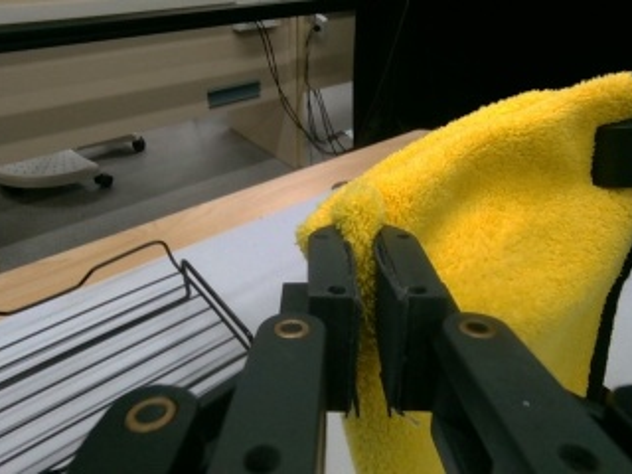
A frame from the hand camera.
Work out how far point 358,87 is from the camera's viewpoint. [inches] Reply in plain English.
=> The camera is separated from point 358,87 by 61 inches.
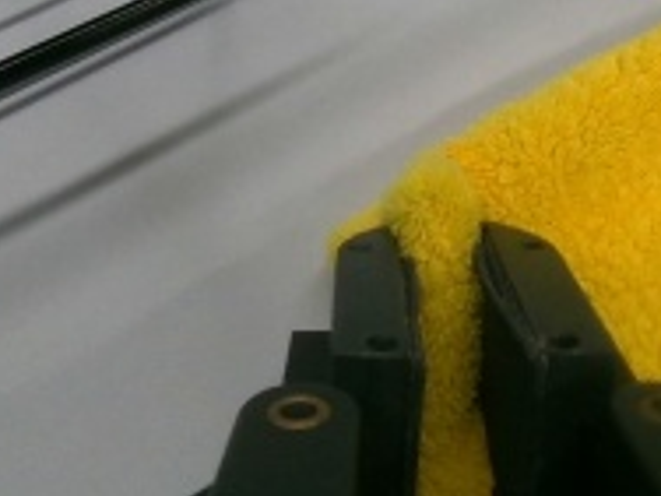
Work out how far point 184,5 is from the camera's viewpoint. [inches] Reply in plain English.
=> The camera is separated from point 184,5 by 6 inches.
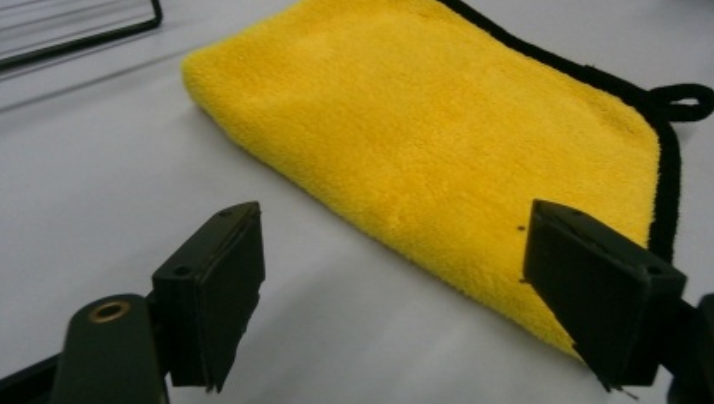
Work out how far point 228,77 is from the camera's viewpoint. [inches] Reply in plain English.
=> The camera is separated from point 228,77 by 6 inches.
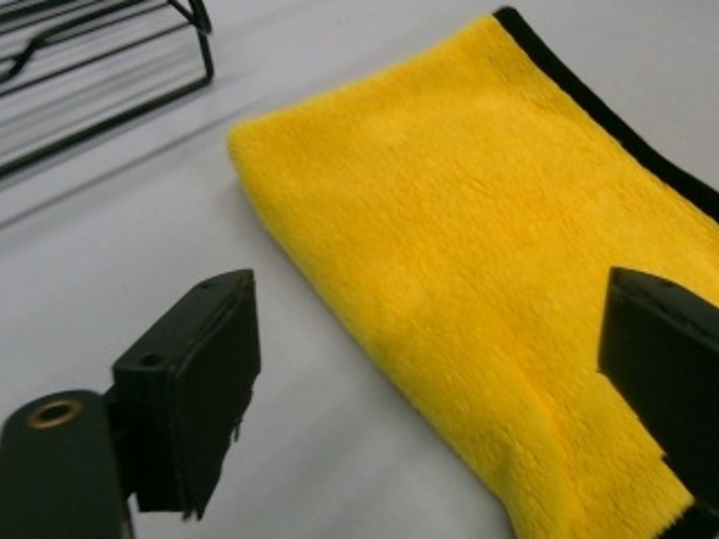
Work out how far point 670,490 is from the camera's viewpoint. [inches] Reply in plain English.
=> The camera is separated from point 670,490 by 5 inches.
